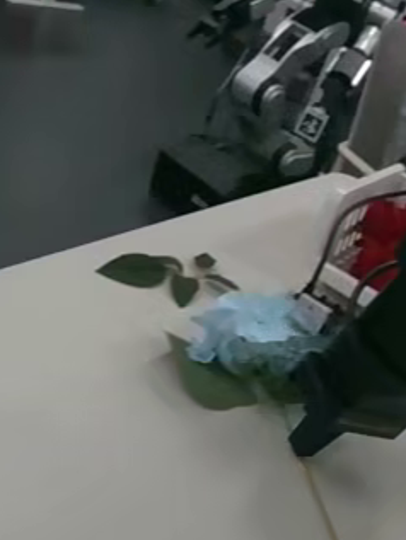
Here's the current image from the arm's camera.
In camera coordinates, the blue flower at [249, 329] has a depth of 23.4in.
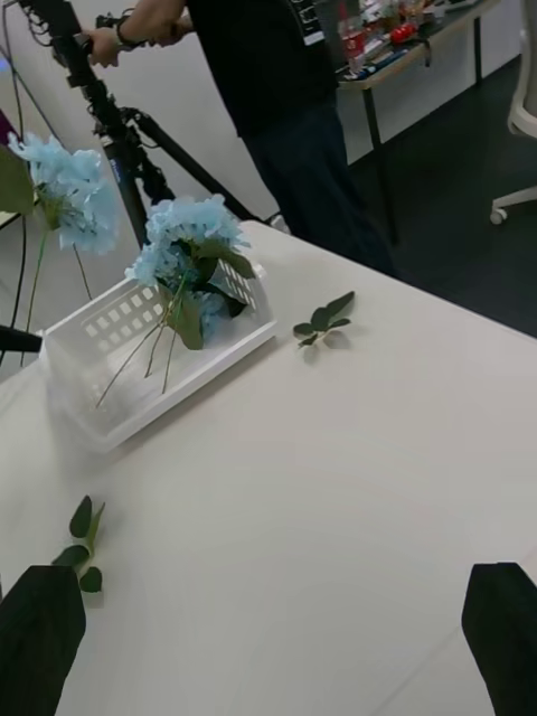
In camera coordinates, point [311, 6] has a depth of 39.6in.
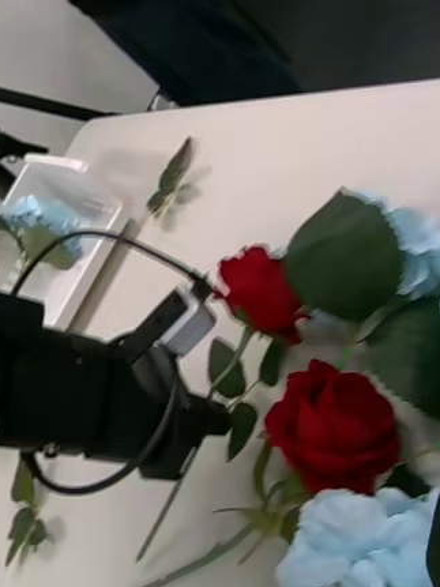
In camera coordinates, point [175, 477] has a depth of 15.6in.
